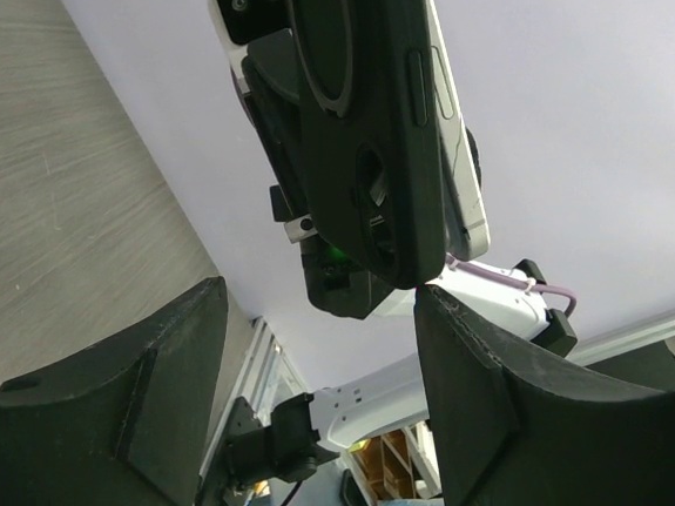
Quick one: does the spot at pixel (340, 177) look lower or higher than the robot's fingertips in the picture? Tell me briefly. The spot at pixel (340, 177) is higher in the picture.
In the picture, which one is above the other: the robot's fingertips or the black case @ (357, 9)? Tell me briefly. In the picture, the black case @ (357, 9) is above the robot's fingertips.
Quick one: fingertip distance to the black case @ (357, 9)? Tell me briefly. Right now, the black case @ (357, 9) is 0.076 m from the gripper tips.
